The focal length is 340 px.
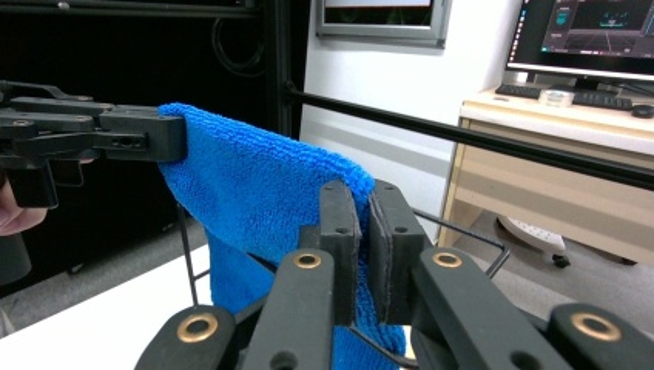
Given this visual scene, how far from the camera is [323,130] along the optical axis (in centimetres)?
179.0

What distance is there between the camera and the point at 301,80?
141.1 cm

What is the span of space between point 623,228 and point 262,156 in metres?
1.362

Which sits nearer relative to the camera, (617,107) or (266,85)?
(617,107)

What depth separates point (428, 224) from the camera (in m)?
1.509

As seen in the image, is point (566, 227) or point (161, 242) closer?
point (566, 227)

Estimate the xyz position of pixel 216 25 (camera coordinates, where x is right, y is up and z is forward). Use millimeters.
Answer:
(-427, 620, 1298)

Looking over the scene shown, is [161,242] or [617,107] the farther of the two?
[161,242]

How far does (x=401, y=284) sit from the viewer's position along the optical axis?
7.9 cm

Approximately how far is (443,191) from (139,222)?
1.327 meters

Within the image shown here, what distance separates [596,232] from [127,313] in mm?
1359

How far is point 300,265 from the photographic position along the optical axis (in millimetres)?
67

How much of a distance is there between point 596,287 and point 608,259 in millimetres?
269

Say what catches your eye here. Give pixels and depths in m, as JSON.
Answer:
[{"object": "cloth", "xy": [255, 208], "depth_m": 0.148}]

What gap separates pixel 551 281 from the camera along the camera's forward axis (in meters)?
1.439

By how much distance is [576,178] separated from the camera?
111.6 cm

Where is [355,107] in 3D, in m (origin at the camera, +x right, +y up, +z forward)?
(0.106, 0.283, 1.224)

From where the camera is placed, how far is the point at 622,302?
133.7 centimetres
